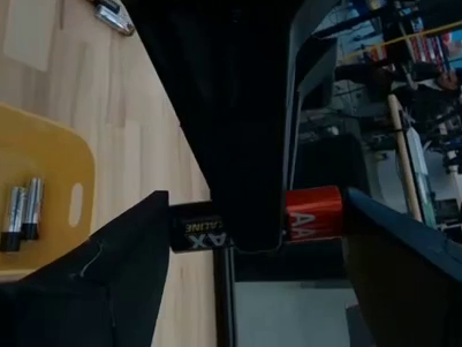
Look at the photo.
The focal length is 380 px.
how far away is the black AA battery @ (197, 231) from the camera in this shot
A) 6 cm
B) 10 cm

B

